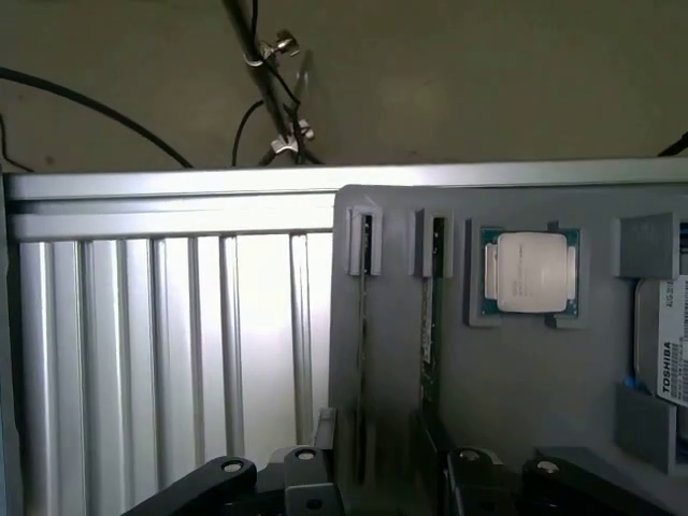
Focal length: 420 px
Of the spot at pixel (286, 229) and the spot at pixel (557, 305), the spot at pixel (286, 229) is lower.
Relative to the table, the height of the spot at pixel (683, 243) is 5 centimetres.
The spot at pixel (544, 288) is 2 centimetres above the table.
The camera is 24 centimetres above the table.
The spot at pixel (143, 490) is 0 centimetres above the table.
